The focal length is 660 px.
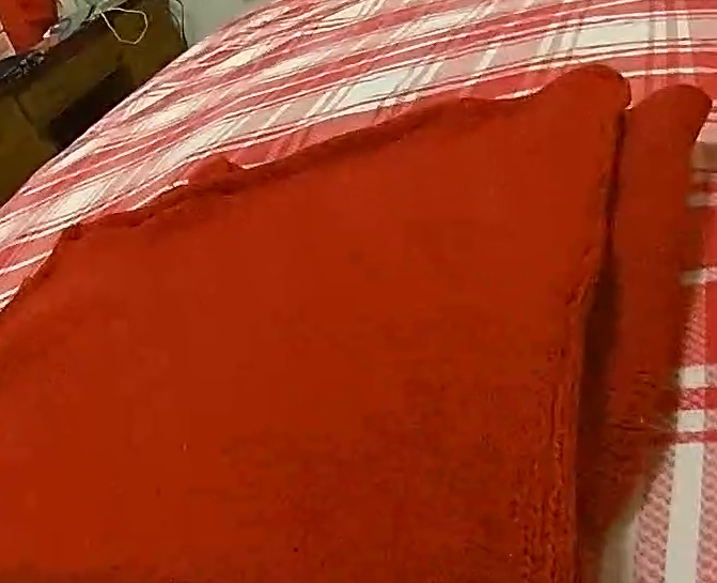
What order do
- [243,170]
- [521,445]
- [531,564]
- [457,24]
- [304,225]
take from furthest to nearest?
[457,24]
[243,170]
[304,225]
[521,445]
[531,564]

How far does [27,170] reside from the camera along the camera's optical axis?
1.77 meters

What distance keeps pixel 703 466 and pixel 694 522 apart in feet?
0.05

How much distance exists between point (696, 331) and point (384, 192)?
0.14 meters

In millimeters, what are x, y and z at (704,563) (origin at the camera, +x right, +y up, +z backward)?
(68, -52, -109)

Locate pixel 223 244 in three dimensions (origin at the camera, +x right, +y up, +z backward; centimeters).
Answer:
(-6.2, 2.3, -29.7)

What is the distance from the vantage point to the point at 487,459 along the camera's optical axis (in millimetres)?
138

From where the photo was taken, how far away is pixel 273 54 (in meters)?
0.72

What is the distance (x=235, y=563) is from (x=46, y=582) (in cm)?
8.3

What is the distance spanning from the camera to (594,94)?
23.8 cm

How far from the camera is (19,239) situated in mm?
601

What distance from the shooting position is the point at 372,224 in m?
0.24

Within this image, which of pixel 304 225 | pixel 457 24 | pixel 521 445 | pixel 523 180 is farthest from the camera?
pixel 457 24

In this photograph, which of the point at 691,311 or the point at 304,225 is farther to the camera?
the point at 304,225

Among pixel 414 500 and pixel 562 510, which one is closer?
pixel 562 510

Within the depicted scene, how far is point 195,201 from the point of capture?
0.36 m

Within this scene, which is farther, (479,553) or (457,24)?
(457,24)

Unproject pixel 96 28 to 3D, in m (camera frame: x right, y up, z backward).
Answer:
(-0.928, 0.928, -2.000)

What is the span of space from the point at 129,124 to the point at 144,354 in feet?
1.96

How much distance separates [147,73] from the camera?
7.200 ft

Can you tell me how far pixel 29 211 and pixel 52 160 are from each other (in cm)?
28.8

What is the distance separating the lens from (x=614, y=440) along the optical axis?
0.449ft
